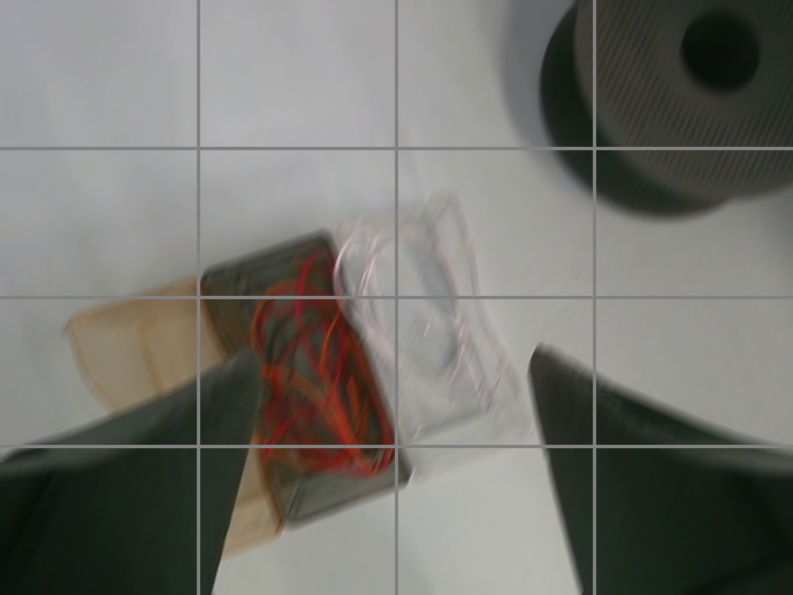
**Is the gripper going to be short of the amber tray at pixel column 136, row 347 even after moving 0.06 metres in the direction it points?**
Yes.

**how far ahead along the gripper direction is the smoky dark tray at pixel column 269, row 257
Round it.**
0.13 metres.

